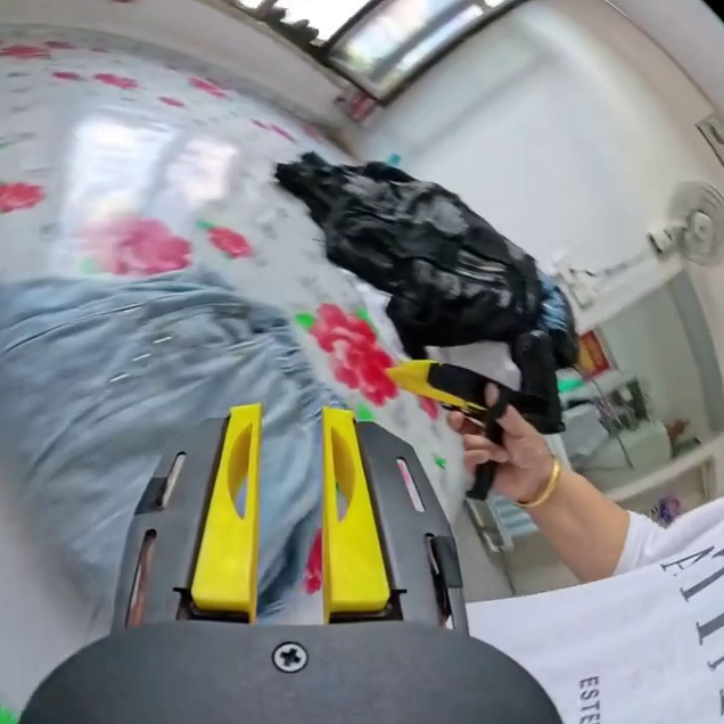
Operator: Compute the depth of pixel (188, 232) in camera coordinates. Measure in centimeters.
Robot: It's roughly 39.9 cm from the lens.
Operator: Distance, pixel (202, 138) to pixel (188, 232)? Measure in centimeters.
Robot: approx 47.7 cm
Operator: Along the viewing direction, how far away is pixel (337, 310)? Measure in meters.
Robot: Depth: 0.579 m.
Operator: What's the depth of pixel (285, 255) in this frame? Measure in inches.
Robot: Its depth is about 21.9 in.
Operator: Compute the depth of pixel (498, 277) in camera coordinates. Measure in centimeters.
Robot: Close to 74.7 cm.
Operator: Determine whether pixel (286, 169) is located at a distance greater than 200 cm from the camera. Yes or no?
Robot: No.
